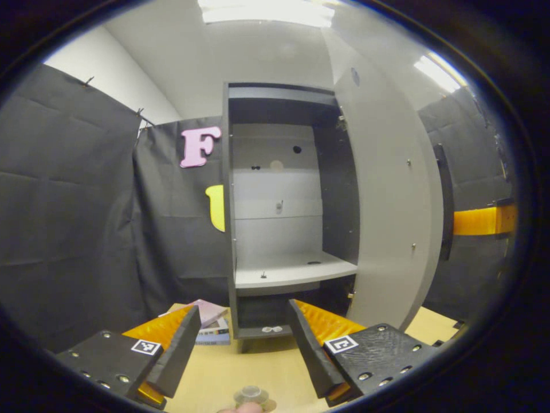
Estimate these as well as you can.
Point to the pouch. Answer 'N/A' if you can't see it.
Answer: N/A
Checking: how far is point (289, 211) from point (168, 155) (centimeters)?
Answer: Somewhere around 94.7cm.
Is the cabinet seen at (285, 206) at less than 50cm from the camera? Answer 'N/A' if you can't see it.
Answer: Nope
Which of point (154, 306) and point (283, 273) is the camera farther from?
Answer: That would be point (154, 306).
